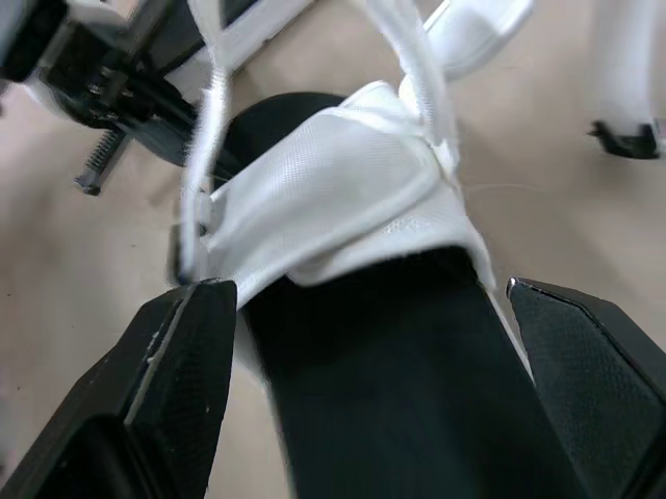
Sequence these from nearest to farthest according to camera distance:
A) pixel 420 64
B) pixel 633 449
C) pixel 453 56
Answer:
pixel 633 449 < pixel 420 64 < pixel 453 56

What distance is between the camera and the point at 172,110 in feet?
0.66

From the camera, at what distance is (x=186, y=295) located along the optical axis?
7.7cm

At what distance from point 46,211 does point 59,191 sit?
1.7 cm

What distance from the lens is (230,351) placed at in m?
0.09

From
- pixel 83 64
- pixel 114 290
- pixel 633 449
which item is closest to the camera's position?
pixel 633 449

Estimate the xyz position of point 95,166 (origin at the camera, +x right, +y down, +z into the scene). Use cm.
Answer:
(-13.0, -4.7, 22.0)

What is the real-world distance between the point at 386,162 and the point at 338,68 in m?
0.14

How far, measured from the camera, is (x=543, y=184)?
17.2cm

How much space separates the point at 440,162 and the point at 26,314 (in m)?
0.27

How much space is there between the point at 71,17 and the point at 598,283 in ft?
0.79

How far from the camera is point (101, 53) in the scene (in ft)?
0.60

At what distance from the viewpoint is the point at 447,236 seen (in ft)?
0.40

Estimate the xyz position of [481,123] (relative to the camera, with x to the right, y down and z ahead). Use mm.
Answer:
(70, -62, 194)

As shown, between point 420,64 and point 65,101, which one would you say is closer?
point 420,64

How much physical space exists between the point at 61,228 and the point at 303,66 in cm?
20.0

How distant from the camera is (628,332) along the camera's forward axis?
0.224ft

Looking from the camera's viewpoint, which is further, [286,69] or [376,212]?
[286,69]

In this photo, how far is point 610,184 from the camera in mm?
163

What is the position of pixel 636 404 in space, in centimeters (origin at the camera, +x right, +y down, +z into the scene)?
(4.5, 2.3, 6.1)

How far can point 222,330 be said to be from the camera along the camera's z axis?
85 mm

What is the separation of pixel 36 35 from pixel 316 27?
0.16m

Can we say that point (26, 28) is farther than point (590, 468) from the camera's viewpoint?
Yes
